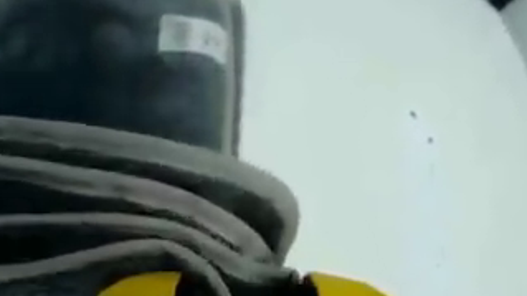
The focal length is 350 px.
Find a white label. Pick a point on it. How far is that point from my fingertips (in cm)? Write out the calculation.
Where the fingertips would meet: pixel (268, 258), depth ≈ 12.8 cm
White label: pixel (184, 33), depth ≈ 23.0 cm
Ahead = object depth - fingertip depth = 23.0 - 12.8 = 10.2 cm
Right of the fingertips ≈ -4.8 cm
Down from the fingertips ≈ -11.0 cm
Straight-line distance = √(ahead² + right² + down²) = √(10.2² + (-4.8)² + (-11.0)²) = 15.8 cm
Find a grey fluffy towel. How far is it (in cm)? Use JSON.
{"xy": [73, 166], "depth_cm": 11.3}
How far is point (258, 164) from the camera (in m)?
0.239
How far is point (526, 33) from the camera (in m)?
1.834
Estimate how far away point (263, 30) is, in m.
0.305
